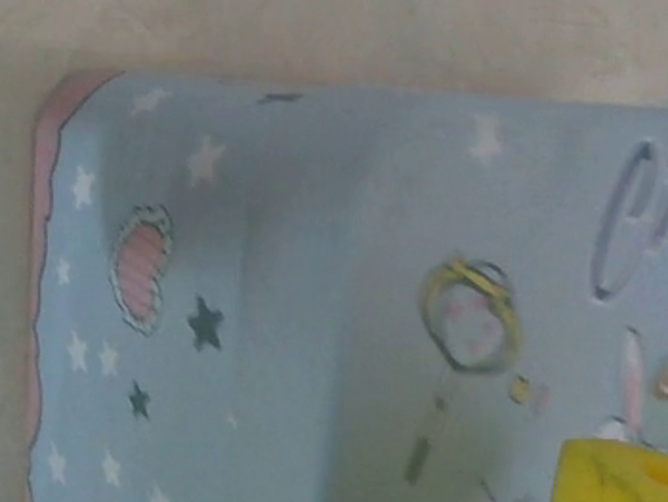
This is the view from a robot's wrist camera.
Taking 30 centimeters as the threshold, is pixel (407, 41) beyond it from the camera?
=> No
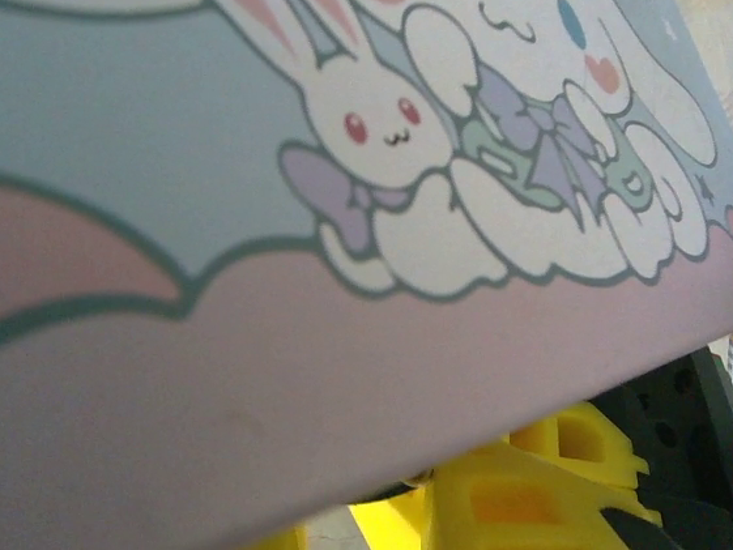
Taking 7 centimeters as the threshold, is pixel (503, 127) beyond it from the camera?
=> Yes
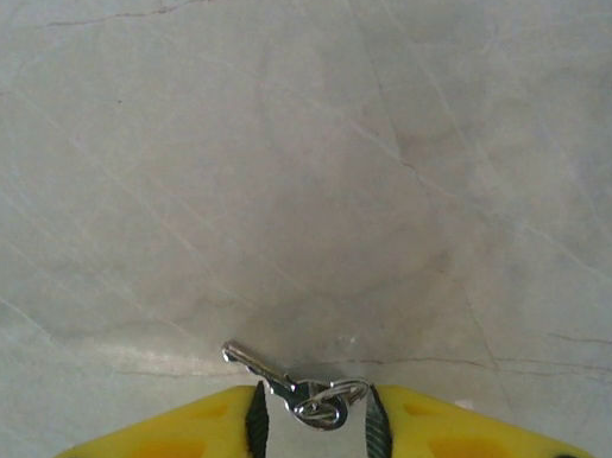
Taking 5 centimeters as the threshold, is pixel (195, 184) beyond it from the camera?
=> Yes
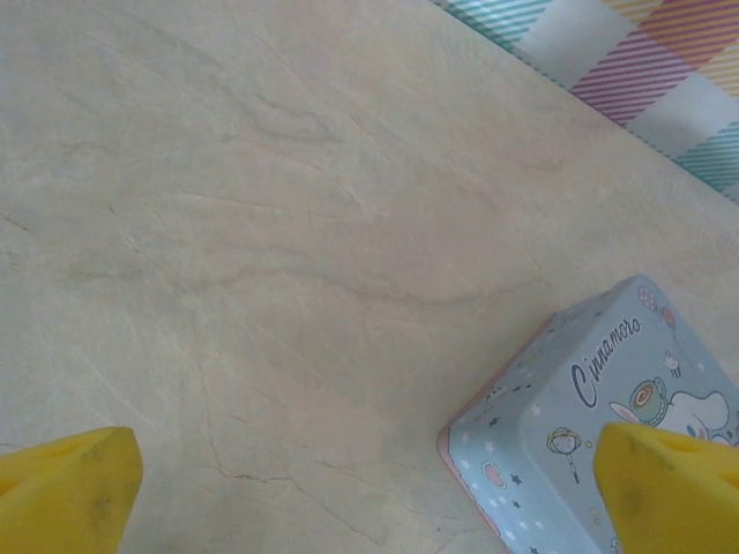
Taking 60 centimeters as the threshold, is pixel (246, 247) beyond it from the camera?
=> No
